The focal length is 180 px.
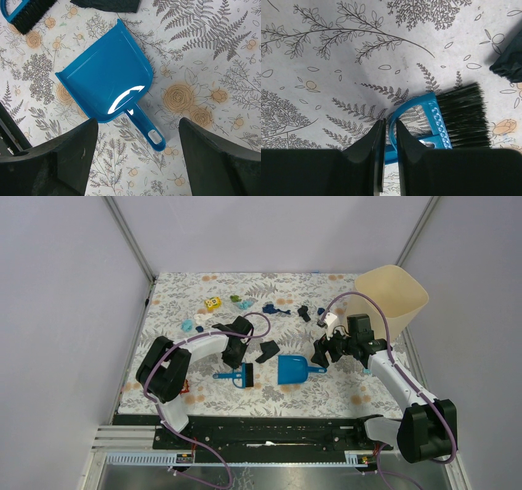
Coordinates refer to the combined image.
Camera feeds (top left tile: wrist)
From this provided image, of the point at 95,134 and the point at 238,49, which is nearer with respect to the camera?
the point at 95,134

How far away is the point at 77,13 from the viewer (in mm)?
283

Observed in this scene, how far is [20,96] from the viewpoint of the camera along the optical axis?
0.998 ft

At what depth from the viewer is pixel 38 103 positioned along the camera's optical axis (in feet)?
0.97

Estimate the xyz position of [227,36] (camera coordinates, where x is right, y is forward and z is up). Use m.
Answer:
(0.135, 0.238, 0.086)

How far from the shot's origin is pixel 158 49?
0.26 meters

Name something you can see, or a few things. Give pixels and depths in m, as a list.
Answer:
- blue dustpan (107,81): 0.271 m

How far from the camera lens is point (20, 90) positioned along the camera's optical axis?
11.98 inches

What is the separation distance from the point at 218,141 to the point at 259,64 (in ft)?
0.67

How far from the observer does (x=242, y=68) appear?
0.23m

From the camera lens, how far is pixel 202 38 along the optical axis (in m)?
0.24

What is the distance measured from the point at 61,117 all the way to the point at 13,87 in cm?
10.1

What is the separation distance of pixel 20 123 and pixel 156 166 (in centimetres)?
23.6

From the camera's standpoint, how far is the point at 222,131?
0.784 ft

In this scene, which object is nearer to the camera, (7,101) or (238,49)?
(238,49)

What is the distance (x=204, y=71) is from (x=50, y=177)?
0.23m

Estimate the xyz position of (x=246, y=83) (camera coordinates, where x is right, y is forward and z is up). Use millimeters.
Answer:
(159, 233, 20)

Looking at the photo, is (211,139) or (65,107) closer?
(211,139)
